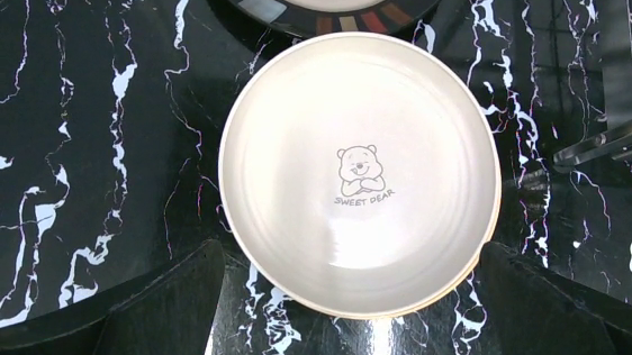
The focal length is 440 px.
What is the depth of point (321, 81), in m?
0.318
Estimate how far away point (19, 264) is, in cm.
29.2
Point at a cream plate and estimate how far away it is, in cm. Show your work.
Pixel: (361, 169)
Endpoints: (359, 33), (359, 317)
Apparent size = 317 − 33 = 284 px
Physical size ≈ 19.8 cm
Distance = focal length × physical size ÷ apparent size = 440 × 19.8 ÷ 284 = 30.7 cm
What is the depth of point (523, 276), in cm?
11.8
